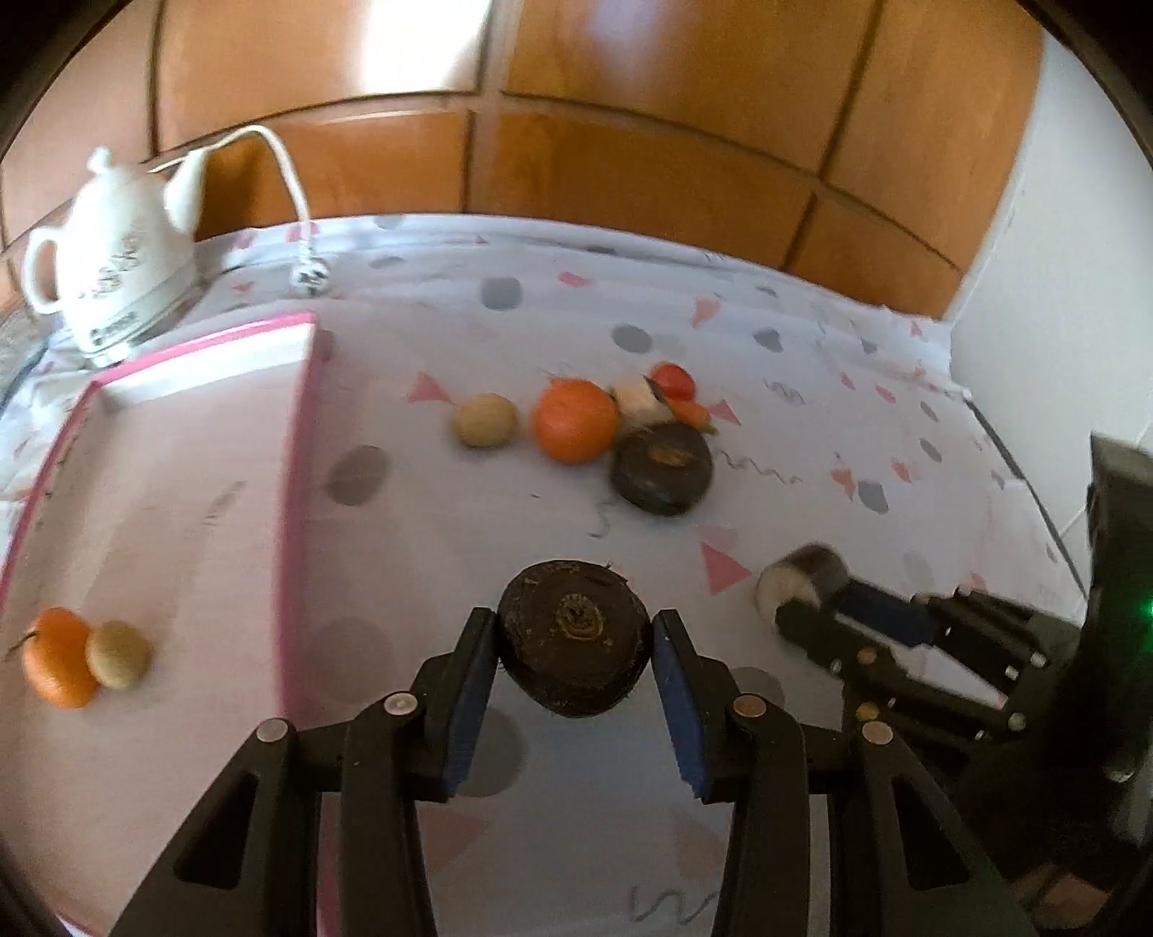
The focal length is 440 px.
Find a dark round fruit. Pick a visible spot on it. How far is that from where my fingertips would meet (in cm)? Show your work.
Where the fingertips would meet: at (571, 617), depth ≈ 13.1 cm
Dark round fruit: at (574, 642), depth ≈ 10.9 cm
Ahead = object depth - fingertip depth = 10.9 - 13.1 = -2.2 cm
Right of the fingertips ≈ 0.1 cm
Down from the fingertips ≈ 0.1 cm
Distance = √(ahead² + right² + down²) = √((-2.2)² + 0.1² + 0.1²) = 2.2 cm
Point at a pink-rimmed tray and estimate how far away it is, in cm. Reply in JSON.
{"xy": [214, 551], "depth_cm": 13.9}
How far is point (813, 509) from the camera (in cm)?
23.1
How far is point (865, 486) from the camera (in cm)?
25.7
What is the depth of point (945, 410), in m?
0.401
